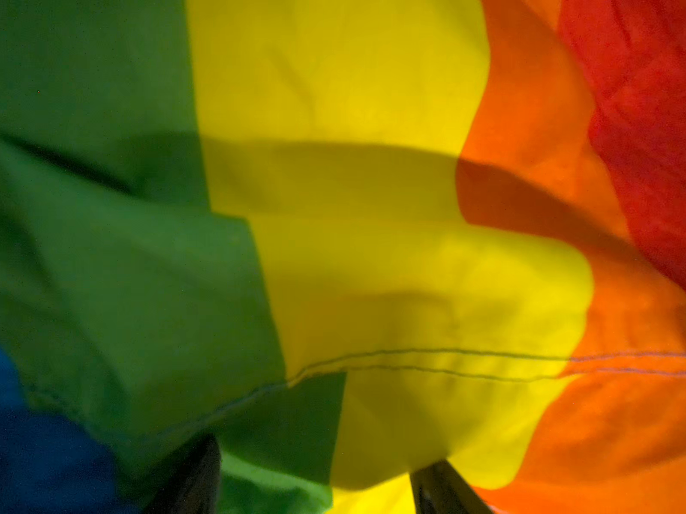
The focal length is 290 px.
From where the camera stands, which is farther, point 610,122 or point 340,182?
point 610,122

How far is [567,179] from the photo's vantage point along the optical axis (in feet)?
0.332

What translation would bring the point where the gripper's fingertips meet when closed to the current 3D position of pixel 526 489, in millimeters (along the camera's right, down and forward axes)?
(79, 24, 20)

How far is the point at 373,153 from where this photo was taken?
0.268 ft

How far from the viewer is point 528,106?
95mm

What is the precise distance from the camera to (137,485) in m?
0.069

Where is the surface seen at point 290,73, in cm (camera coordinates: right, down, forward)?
(-1.4, -4.3, 7.4)

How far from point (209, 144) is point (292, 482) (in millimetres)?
95

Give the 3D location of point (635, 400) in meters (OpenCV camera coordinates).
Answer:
(0.102, 0.047, 0.110)

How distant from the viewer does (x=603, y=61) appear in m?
0.103

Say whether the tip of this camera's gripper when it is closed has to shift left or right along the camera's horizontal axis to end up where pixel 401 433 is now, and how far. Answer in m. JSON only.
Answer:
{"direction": "right", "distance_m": 0.029}

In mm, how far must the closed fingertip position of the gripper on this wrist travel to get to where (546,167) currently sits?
111

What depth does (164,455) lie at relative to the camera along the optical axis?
72 mm

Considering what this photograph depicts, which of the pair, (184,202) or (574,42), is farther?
(574,42)

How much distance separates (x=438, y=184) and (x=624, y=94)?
0.226 ft

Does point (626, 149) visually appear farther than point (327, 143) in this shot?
Yes

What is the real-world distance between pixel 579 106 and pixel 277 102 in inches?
3.74

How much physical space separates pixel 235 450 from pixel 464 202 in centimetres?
9.7

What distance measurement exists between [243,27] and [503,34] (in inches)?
2.81

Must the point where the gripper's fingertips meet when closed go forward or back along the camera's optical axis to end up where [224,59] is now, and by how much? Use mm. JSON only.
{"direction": "back", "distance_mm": 20}

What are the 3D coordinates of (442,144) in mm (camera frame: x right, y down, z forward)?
(27, -29, 88)

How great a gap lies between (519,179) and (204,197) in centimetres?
9.3

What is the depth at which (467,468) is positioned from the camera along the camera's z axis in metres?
0.102

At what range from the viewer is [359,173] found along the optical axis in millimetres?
81

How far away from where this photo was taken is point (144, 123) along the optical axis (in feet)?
0.220
